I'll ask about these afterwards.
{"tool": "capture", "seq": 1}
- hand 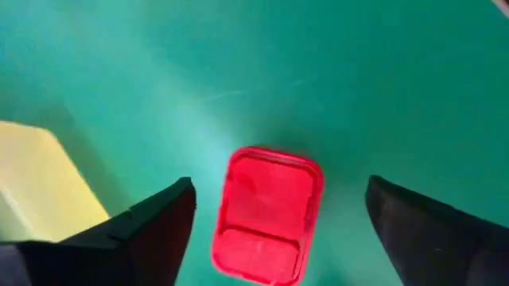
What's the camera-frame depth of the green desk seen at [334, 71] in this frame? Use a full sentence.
The green desk seen at [334, 71] sits 20.0cm from the camera.

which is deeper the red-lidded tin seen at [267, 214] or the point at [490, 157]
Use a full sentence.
Between the red-lidded tin seen at [267, 214] and the point at [490, 157], the one lying at greater depth is the point at [490, 157].

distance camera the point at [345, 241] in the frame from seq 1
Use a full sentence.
The point at [345, 241] in the frame from seq 1 has a depth from the camera of 20.4cm.

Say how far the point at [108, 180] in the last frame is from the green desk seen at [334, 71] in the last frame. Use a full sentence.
As the crow flies, the point at [108, 180] in the last frame to the green desk seen at [334, 71] in the last frame is 21.7cm.

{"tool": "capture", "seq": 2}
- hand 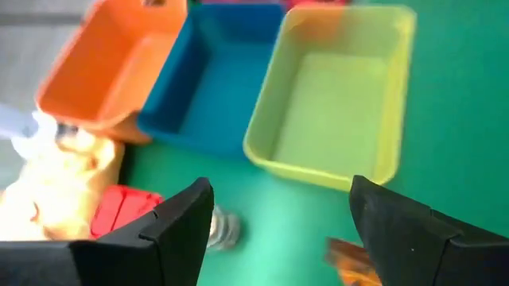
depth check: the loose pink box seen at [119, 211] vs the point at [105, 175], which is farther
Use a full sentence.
Comparing the point at [105, 175] and the loose pink box seen at [119, 211], the more distant object is the point at [105, 175].

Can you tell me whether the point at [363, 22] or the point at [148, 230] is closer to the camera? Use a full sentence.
From the camera's viewpoint, the closer of the point at [363, 22] and the point at [148, 230] is the point at [148, 230].

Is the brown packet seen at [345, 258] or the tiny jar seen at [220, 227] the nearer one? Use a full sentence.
Of the two, the brown packet seen at [345, 258] and the tiny jar seen at [220, 227], the one nearest the camera is the brown packet.

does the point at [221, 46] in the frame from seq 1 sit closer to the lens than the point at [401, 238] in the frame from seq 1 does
no

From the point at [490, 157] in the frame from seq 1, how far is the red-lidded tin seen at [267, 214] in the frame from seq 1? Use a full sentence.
A straight line from the point at [490, 157] in the frame from seq 1 to the red-lidded tin seen at [267, 214] in the frame from seq 1 would be 17.8cm long.

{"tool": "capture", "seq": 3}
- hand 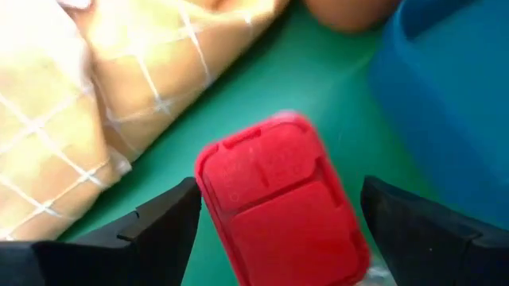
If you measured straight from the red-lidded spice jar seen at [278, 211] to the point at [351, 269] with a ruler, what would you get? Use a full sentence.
distance from the red-lidded spice jar seen at [278, 211] to the point at [351, 269] is roughly 3.1cm

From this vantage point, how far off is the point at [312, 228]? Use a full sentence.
The photo places the point at [312, 228] at a depth of 8.7cm.

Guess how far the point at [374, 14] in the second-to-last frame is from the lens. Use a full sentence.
The point at [374, 14] in the second-to-last frame is at a depth of 27.7cm.

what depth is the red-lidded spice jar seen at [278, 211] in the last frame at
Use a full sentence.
In camera coordinates, the red-lidded spice jar seen at [278, 211] in the last frame has a depth of 8.7cm.

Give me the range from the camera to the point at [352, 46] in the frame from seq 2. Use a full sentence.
The point at [352, 46] in the frame from seq 2 sits 32.2cm from the camera.

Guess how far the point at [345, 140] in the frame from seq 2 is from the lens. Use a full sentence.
From where the picture was taken, the point at [345, 140] in the frame from seq 2 is about 29.4cm away.

